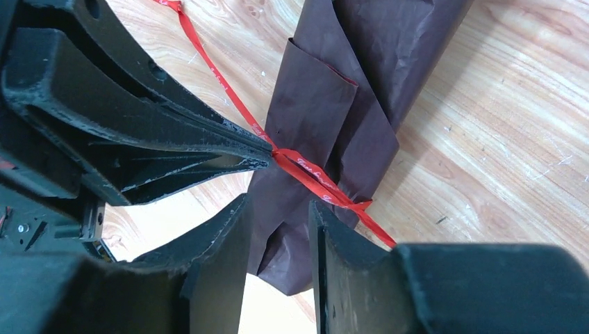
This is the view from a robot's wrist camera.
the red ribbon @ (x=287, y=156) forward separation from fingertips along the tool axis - 3.4 centimetres.
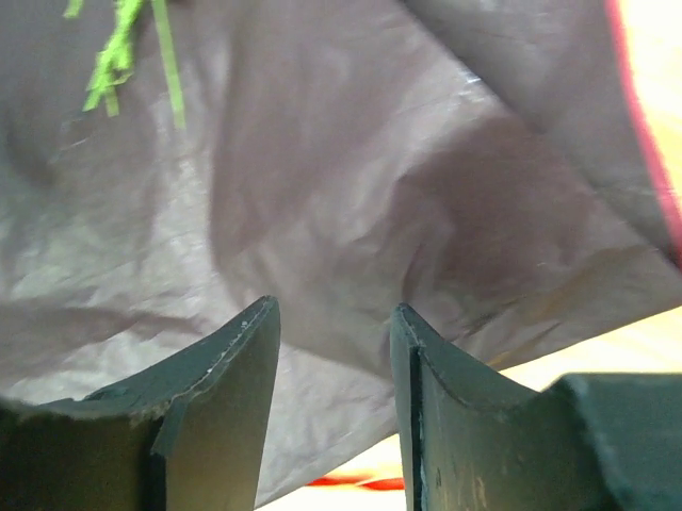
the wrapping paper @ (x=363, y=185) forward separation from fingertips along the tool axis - 5.5 centimetres.
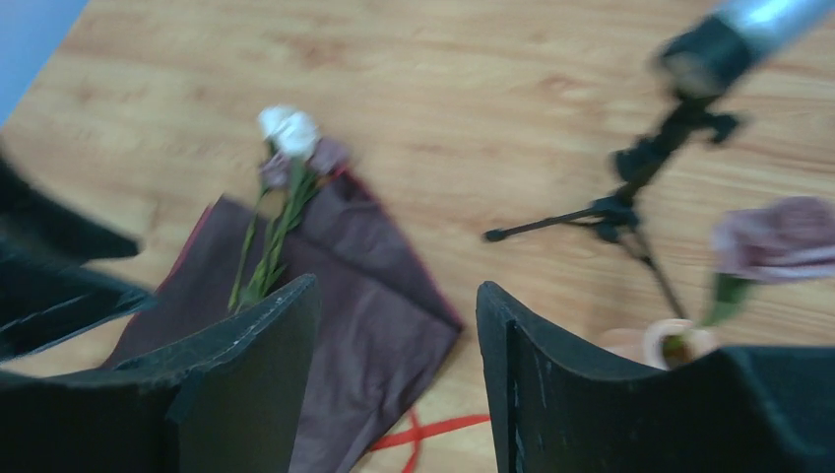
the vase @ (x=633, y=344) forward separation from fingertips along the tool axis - 4.0 centimetres.
